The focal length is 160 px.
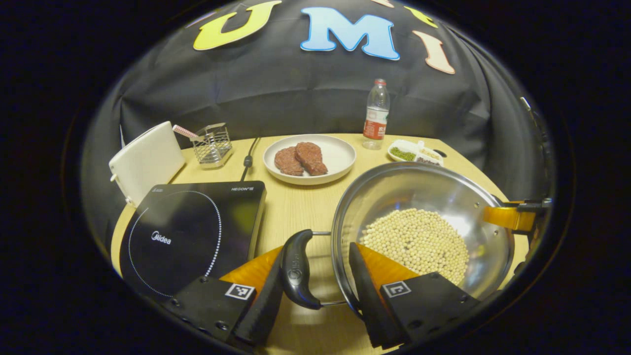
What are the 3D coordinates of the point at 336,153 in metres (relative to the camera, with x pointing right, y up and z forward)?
(0.052, 0.076, 0.379)

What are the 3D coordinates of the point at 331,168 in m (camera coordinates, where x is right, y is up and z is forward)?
(0.033, 0.029, 0.335)

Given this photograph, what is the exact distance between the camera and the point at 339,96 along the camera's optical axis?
43.1 centimetres

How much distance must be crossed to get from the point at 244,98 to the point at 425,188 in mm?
550

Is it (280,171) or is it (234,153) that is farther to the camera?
(234,153)

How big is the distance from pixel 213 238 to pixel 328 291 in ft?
0.50

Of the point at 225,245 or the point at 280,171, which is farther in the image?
the point at 280,171

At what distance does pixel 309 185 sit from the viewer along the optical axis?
302mm

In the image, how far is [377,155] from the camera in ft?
1.27

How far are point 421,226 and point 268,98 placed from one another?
54.3 cm

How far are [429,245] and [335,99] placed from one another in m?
0.49

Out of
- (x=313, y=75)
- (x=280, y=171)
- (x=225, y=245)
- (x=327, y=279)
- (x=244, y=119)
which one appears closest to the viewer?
(x=225, y=245)

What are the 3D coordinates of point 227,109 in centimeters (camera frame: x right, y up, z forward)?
(-29.6, 27.0, 41.6)

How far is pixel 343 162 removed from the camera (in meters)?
0.34

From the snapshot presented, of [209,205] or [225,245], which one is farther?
[209,205]

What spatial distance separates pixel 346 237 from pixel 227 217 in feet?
0.48

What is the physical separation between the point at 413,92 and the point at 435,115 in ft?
0.49

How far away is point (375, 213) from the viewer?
21.2 centimetres

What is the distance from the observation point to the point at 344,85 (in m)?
0.41

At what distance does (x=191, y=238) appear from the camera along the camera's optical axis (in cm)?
13.5

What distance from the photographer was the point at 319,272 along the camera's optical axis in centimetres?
16.9

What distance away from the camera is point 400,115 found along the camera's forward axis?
0.45 meters

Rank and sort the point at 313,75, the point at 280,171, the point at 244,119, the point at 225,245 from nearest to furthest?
the point at 225,245, the point at 280,171, the point at 313,75, the point at 244,119
